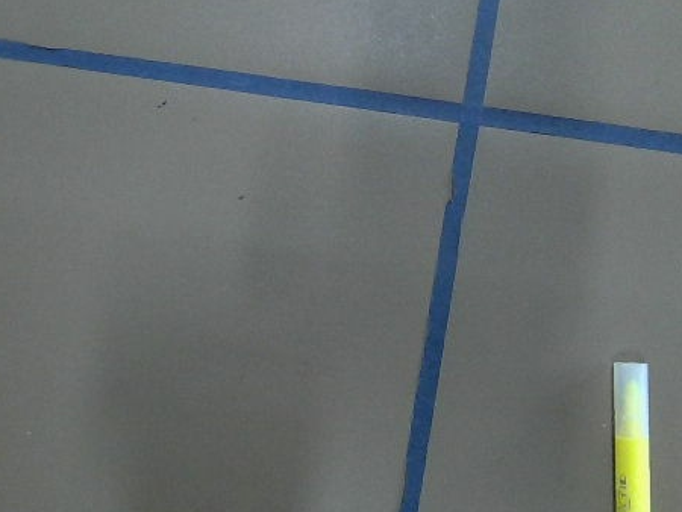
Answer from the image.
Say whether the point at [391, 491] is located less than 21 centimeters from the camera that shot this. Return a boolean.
false
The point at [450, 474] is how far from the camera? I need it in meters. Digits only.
0.346
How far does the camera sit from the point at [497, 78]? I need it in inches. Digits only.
14.4
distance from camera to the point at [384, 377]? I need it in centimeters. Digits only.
35.2
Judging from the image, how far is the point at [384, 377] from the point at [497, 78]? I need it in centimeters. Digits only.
16.5
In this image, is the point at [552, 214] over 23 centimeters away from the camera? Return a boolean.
true
